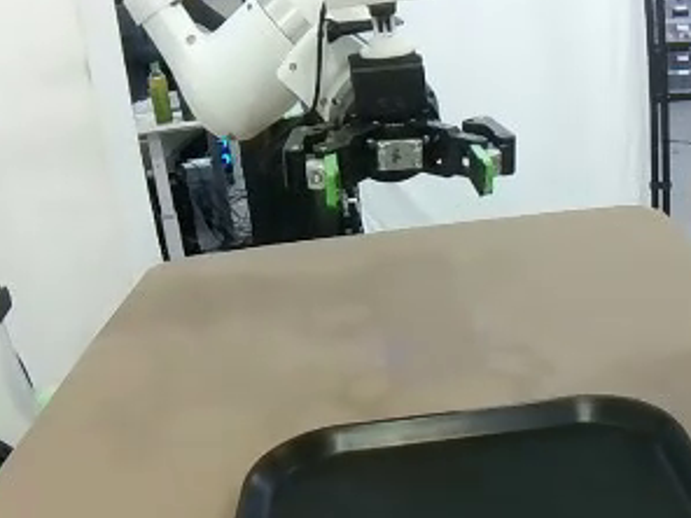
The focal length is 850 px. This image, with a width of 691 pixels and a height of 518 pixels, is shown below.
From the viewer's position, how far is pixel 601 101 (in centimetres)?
231.0

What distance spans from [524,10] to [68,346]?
149.2 cm

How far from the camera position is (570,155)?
2.381 metres

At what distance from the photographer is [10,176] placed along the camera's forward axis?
1846mm

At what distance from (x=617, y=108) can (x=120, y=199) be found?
1378 mm

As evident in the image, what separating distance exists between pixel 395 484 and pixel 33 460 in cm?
27.5

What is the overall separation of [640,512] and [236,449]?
268mm

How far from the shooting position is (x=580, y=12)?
223.0 cm

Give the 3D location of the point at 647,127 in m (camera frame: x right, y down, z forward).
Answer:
(0.866, -0.389, 2.332)

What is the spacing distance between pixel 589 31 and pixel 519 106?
0.959 feet

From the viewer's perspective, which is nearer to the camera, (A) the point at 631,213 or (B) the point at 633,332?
(B) the point at 633,332

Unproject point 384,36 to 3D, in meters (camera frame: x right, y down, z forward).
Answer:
(0.026, -0.160, 0.598)

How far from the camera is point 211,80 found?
68.4 cm

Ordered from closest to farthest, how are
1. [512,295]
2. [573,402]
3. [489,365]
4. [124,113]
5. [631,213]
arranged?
[573,402], [489,365], [512,295], [631,213], [124,113]

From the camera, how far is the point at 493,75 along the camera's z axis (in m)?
2.337

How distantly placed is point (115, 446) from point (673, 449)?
0.374 meters

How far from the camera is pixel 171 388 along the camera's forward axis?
66.0cm

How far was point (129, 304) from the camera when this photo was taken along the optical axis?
2.852ft

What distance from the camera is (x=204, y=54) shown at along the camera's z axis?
27.09 inches

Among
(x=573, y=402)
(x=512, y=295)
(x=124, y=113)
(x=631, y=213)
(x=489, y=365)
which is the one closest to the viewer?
(x=573, y=402)

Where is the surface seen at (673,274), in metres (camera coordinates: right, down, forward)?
(0.283, 0.011, 0.699)

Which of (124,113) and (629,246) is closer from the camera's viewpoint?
(629,246)

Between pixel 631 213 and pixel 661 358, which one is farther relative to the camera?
pixel 631 213
